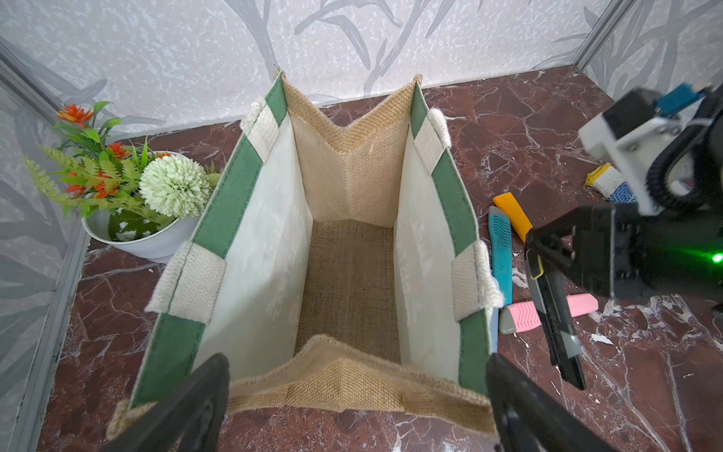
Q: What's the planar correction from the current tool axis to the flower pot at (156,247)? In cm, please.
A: It's 23.6 centimetres to the left and 6.7 centimetres down in the gripper's frame.
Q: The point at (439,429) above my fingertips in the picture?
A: No.
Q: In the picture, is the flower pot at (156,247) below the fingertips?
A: No.
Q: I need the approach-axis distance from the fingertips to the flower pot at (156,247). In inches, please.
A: 7.5 inches ahead.
